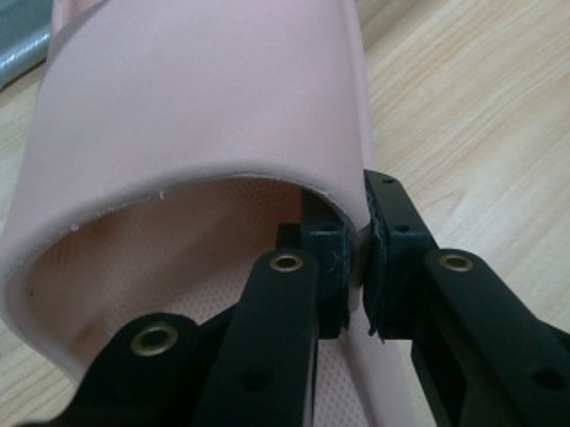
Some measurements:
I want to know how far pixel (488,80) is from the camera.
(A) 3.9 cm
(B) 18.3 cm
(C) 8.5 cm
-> (B)
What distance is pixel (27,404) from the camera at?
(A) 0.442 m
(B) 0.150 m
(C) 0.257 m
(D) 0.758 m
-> (B)
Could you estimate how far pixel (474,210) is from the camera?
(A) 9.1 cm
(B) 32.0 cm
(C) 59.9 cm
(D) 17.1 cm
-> (D)
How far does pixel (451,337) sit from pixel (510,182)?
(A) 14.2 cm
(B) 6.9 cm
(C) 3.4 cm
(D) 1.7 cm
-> (A)
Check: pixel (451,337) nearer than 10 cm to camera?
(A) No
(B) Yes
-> (B)
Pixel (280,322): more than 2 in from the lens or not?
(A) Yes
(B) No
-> (A)
